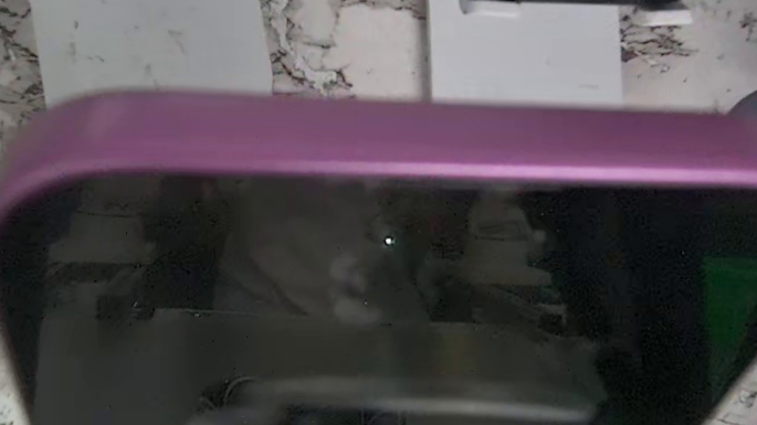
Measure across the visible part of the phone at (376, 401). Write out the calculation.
Real size ≈ 6.6 cm
Opposite edges: (26, 413), (728, 390)
Size in the image = √((728 - 26)² + (413 - 390)²) = 702 px
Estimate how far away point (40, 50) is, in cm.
21.2
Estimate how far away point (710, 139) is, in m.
0.056
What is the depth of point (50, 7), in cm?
21.3
